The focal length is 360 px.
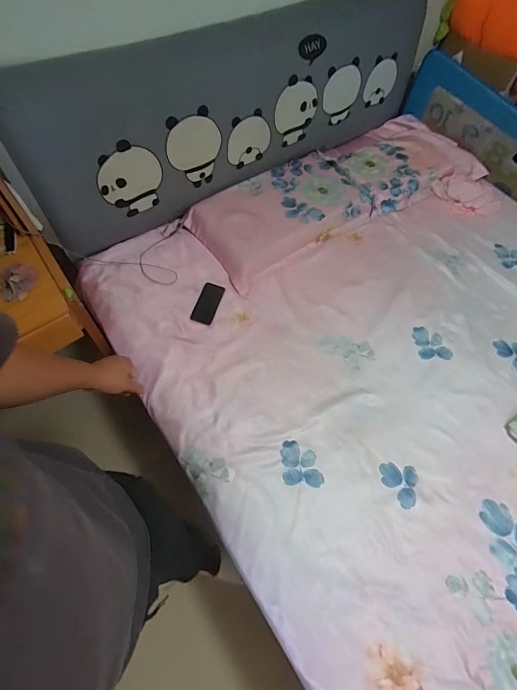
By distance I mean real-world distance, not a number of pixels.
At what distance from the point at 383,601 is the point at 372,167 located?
153.5 cm

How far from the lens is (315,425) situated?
109.8 centimetres

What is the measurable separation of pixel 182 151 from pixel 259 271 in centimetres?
49.9

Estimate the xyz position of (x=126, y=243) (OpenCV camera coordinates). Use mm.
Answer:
(-512, -398, 1339)

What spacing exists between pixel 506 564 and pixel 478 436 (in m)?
0.32

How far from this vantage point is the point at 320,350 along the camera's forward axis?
1203 millimetres

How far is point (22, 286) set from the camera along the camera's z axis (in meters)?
0.96

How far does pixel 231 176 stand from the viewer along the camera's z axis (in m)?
1.40

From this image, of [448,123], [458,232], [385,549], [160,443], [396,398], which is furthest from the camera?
[448,123]

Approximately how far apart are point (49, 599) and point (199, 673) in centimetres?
134.5

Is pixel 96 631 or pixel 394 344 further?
pixel 394 344

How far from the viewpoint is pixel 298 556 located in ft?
3.17

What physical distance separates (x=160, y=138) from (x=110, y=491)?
1.08 m

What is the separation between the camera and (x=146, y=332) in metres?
1.22

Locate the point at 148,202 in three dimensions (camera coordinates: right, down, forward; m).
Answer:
(-0.399, -0.521, 1.247)

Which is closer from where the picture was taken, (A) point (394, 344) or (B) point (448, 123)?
(A) point (394, 344)

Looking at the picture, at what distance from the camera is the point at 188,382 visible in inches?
44.58

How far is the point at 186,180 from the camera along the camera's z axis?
1.28 meters

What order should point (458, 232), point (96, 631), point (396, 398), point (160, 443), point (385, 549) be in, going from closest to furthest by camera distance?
point (96, 631) → point (385, 549) → point (396, 398) → point (160, 443) → point (458, 232)

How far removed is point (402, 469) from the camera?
106.3cm

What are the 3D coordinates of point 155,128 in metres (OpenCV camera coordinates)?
(-0.330, -0.695, 1.083)

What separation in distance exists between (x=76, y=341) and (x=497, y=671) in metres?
1.33

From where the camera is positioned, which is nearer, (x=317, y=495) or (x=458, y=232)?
(x=317, y=495)
